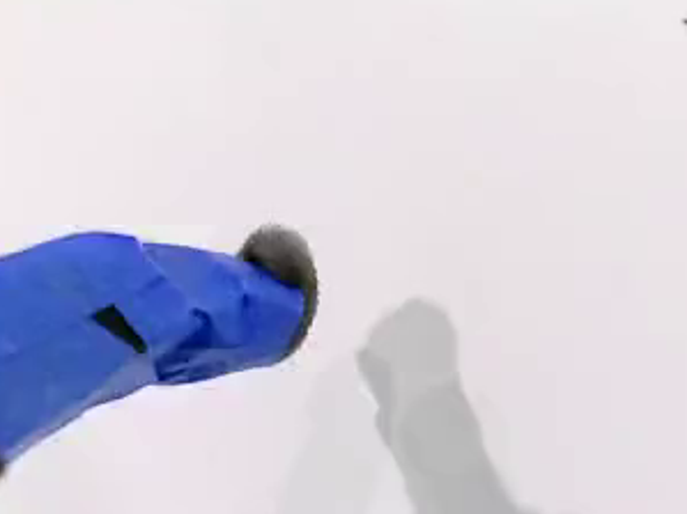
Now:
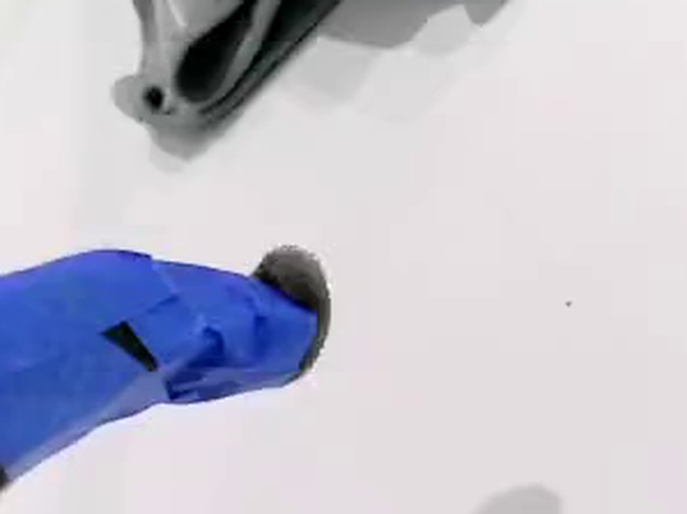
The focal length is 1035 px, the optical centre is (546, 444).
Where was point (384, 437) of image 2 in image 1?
[459, 254]
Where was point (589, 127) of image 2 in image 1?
out of view
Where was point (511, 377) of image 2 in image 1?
[622, 146]
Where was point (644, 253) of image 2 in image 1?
out of view
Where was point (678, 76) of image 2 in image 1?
out of view
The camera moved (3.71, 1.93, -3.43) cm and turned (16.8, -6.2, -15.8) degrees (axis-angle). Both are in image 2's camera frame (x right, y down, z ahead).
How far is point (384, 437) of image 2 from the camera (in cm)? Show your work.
Same point in image 1: (459, 254)
Lens distortion: small
Corrected for the turn = (459, 254) rotated by (-16.8, 6.2, 15.8) degrees = (584, 556)
Shift in x = 584 - 384 = 200 px
Pixels from centre = 584 - 546 = 38 px
Depth = (focal length × move right - pixels from centre × move ahead) / shift = (1035 × 3.71 - 38 × (-3.43)) / 200 = (3839.85 - (-130.34)) / 200 = 3970.19 / 200 = 19.9 cm
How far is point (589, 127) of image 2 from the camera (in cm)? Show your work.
Same point in image 1: out of view, so can't triangulate
Depth by eye ≈ 18.5 cm
